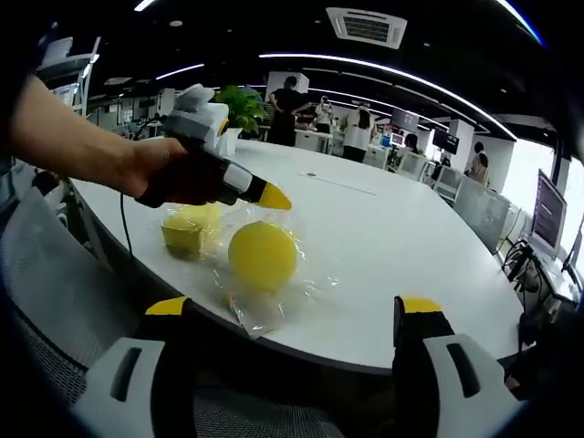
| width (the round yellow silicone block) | 3.3 in. |
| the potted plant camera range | 27.7 in. |
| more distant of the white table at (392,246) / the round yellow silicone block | The white table. |
